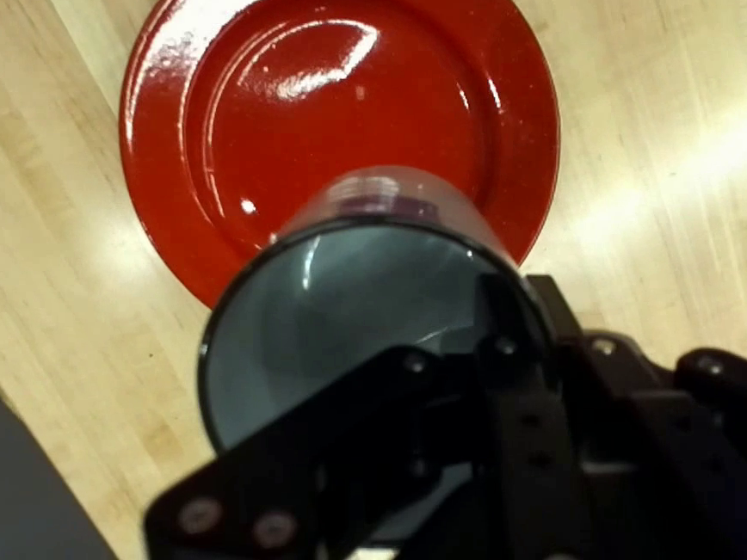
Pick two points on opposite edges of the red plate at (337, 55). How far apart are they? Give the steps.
True span ≈ 25.1 cm
Opposite edges: (121, 138), (549, 76)
Apparent span = sqrt((549 - 121)^2 + (138 - 76)^2) = 432 px
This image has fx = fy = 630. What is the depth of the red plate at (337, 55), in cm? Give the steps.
Distance from the camera = focal length * true span / apparent span = 630 * 25.1 / 432 = 36.6 cm
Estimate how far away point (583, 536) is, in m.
0.07
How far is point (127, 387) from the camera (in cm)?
45.2
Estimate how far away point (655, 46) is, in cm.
37.5
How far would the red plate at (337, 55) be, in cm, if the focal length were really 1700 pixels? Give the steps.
Distance from the camera = focal length * true span / apparent span = 1700 * 25.1 / 432 = 98.8 cm
